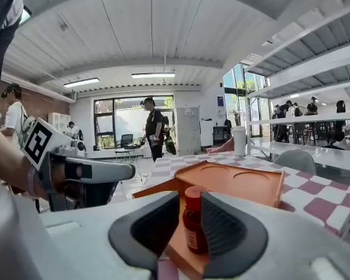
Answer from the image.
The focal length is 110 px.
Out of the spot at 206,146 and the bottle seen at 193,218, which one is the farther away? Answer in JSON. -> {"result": "spot at 206,146"}
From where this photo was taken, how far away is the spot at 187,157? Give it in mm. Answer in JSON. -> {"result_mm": 782}
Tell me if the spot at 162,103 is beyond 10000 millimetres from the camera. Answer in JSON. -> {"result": false}
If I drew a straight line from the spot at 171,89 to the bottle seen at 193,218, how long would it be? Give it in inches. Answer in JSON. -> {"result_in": 193.2}
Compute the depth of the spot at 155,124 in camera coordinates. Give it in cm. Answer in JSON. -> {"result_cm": 216.0}
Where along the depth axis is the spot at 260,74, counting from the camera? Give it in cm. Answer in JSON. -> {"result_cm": 147.6}
